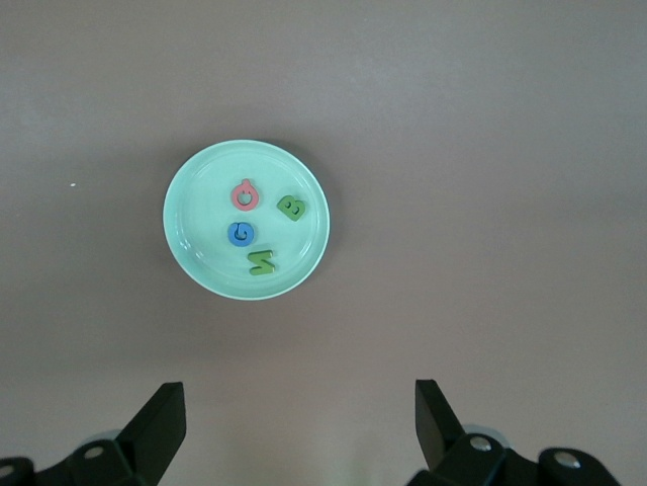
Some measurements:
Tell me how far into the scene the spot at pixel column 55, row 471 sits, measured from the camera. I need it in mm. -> 103 mm
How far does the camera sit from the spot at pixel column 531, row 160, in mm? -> 485 mm
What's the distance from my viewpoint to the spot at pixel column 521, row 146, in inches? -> 18.9 in
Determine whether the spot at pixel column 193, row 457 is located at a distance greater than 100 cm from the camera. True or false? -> False
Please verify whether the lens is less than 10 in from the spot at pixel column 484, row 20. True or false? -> False
